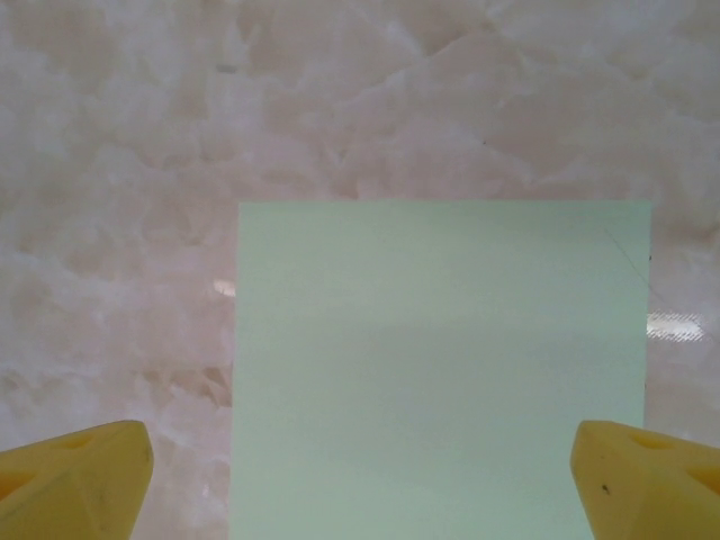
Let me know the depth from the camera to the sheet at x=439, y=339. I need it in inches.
Maybe 8 inches.

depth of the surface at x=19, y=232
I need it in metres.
0.24 metres, roughly.

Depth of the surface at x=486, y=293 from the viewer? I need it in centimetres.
Estimated at 20 centimetres.

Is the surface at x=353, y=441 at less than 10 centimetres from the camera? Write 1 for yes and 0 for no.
0

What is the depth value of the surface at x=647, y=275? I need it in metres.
The depth is 0.18 metres.

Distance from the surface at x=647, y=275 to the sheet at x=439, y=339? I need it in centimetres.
Around 9 centimetres, point to point.

